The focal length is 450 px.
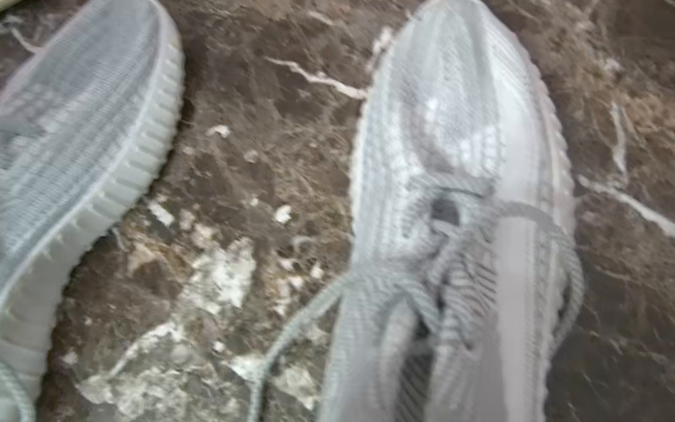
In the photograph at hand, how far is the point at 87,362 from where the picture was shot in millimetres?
239

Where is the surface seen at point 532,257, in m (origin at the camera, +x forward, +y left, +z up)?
(0.151, -0.068, -0.015)

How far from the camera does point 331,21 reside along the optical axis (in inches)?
10.27

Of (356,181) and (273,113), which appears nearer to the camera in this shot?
(356,181)

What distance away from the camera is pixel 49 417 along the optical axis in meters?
0.235

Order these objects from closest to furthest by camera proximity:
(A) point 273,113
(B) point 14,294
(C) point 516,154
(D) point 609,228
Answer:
(C) point 516,154 < (D) point 609,228 < (B) point 14,294 < (A) point 273,113

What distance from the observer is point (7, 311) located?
0.215 m

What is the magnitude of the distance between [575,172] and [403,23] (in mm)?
120

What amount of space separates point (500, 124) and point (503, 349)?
3.38 inches

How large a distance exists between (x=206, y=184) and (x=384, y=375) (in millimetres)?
158

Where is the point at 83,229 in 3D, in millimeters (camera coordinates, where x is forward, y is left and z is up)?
(238, 122, -8)

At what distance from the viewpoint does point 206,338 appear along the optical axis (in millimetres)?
226

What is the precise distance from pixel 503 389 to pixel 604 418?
3.11 inches

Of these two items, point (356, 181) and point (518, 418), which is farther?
point (356, 181)

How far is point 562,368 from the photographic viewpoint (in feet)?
0.591

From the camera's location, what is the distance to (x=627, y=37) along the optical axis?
212 mm

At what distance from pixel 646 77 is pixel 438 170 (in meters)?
0.124

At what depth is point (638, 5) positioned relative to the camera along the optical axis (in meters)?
0.215

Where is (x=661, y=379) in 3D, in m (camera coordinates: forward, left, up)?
(0.169, -0.131, -0.064)

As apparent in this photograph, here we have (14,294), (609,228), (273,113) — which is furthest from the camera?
(273,113)

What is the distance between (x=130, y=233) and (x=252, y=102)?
0.301 ft

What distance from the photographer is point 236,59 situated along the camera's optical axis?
27.0cm
